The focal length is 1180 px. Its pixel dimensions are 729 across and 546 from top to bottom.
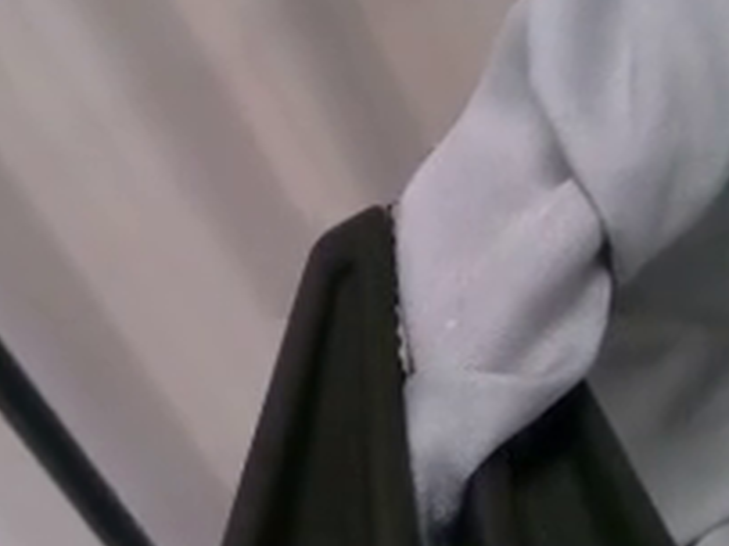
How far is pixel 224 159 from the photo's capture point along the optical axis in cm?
121.3

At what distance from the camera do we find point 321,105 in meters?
1.20

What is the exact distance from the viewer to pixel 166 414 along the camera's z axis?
1.37 meters

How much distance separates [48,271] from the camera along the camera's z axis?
4.072ft

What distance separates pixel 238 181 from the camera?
1.23 m

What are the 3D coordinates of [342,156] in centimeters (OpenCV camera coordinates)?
(-2.4, -12.4, 123.8)

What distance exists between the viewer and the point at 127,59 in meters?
1.14

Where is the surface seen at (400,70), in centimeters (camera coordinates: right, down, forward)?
(3.6, -20.8, 120.0)

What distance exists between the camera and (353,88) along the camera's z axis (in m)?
1.20

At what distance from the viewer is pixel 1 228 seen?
1205mm

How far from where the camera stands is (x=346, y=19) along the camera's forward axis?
116.1 centimetres
